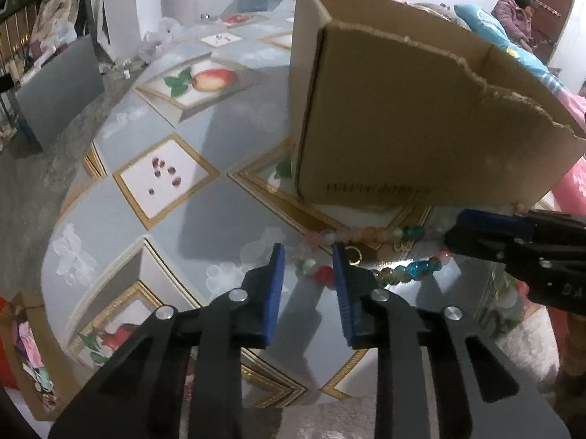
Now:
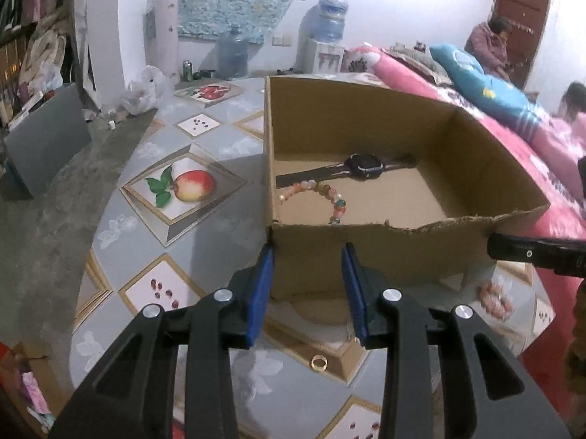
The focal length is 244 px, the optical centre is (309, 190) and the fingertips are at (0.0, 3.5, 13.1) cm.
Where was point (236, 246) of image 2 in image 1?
[256, 126]
